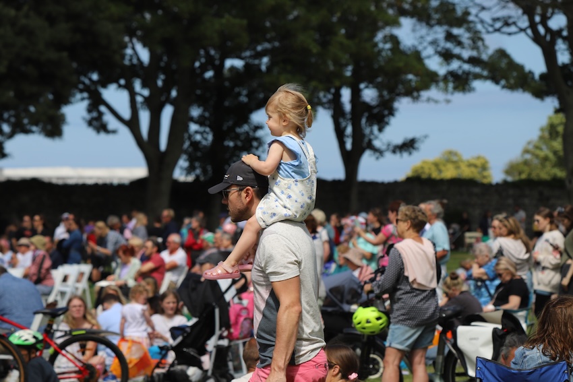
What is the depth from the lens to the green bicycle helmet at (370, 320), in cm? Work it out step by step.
Edges: (352, 320), (388, 320)
Physical span across the line of sight ≈ 30.7 cm
Span in the image = 388 - 352 = 36 px
Focal length ≈ 1460 px
Depth = focal length · physical span / span in the image = 1460 · 30.7 / 36 = 1245.1 cm
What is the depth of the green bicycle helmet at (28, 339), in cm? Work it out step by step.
Edges: (8, 337), (43, 344)
Physical span across the line of sight ≈ 31.8 cm
Span in the image = √((43 - 8)² + (344 - 337)²) = 36 px
Depth = focal length · physical span / span in the image = 1460 · 31.8 / 36 = 1289.7 cm
